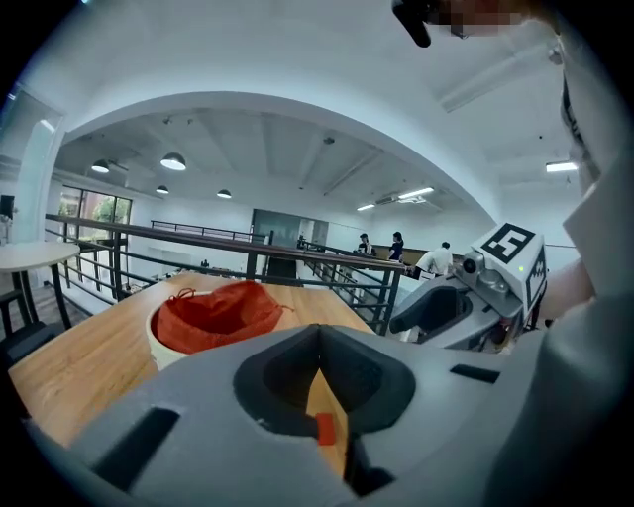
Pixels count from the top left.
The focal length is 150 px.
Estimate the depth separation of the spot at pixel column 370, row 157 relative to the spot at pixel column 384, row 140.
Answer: 2.18 m
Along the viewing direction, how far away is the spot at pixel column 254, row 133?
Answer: 3.08 m
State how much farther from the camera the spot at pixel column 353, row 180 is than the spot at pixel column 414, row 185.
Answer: 0.87 m
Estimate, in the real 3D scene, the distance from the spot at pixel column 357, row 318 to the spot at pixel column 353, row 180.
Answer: 5.26 m
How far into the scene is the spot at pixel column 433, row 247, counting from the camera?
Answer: 4.30 m
